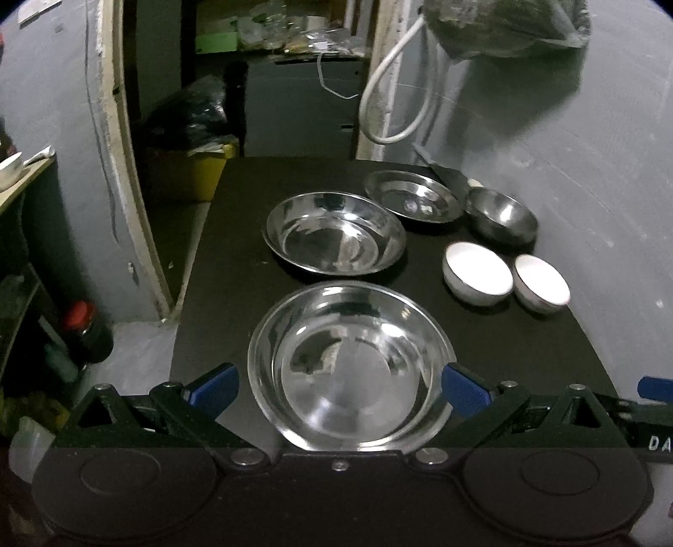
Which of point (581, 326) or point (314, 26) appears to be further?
point (314, 26)

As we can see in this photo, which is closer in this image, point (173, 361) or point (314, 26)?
point (173, 361)

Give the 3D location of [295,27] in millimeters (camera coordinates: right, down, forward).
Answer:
(-264, -1540, 1366)

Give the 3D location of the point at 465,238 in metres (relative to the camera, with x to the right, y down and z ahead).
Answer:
(0.181, -0.073, 0.431)

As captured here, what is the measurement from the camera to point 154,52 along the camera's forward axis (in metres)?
1.10

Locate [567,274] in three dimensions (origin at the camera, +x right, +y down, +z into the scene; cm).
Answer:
(32.4, -2.1, 36.4)

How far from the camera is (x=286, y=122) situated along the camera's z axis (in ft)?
3.42

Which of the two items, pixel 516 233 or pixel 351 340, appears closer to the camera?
pixel 351 340

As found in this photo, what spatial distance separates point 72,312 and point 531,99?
1.42m

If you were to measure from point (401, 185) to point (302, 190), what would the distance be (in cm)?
16.5

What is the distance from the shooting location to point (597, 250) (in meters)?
0.31

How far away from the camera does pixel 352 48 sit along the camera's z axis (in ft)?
3.27

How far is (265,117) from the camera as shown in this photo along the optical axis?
3.331 ft

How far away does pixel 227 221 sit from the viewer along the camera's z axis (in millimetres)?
388

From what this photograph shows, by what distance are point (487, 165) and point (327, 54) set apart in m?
0.84

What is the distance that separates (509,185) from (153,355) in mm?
1211

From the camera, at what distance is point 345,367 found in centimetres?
25.4

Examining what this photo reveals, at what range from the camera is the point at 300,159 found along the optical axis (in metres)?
0.55

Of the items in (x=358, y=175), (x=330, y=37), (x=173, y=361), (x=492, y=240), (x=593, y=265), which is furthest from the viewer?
(x=330, y=37)

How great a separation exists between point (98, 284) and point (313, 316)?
109.3 cm

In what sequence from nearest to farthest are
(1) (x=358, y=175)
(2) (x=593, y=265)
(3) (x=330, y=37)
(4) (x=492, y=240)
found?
1. (2) (x=593, y=265)
2. (4) (x=492, y=240)
3. (1) (x=358, y=175)
4. (3) (x=330, y=37)

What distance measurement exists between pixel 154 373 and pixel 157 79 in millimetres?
1528

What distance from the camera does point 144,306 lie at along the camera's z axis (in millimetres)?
1065
